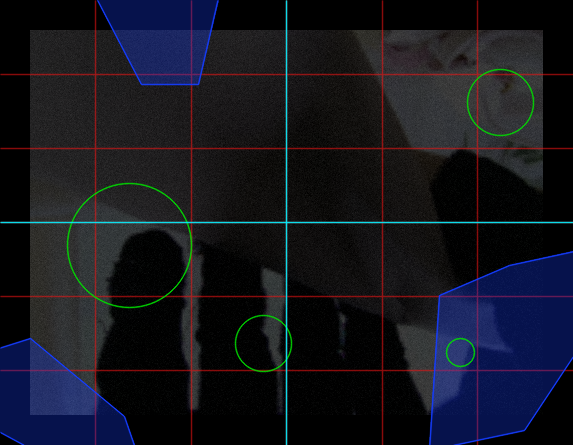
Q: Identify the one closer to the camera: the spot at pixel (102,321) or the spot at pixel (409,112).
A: The spot at pixel (102,321).
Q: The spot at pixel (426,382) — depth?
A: About 1071mm.
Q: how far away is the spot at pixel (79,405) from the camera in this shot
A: About 433mm.
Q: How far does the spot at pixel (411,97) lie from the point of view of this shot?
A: About 623mm.
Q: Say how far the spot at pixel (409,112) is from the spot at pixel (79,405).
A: About 716mm.
